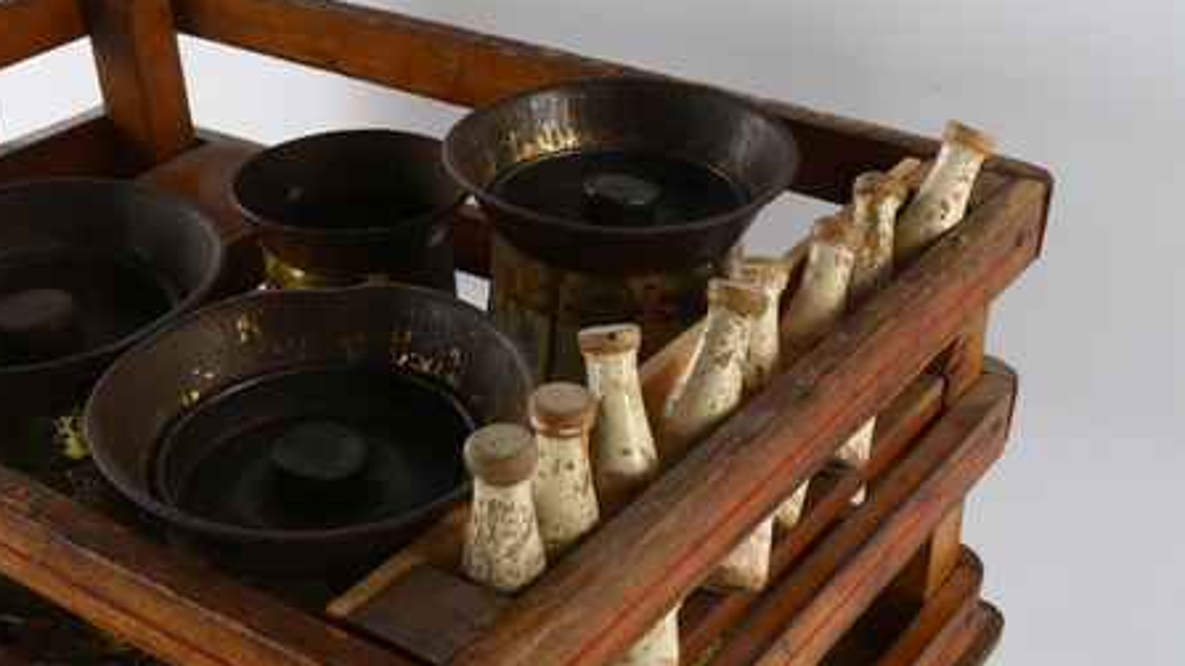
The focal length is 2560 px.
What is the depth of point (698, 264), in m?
0.728
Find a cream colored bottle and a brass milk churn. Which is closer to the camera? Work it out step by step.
Cream colored bottle: at (505, 524), depth ≈ 57.8 cm
Brass milk churn: at (616, 202), depth ≈ 72.9 cm
Depths: 57.8 < 72.9
Answer: cream colored bottle
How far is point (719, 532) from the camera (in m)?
0.616
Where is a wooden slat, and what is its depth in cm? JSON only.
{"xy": [491, 70], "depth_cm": 84.2}
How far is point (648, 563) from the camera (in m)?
0.595
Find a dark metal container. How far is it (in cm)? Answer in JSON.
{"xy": [303, 486], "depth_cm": 64.3}
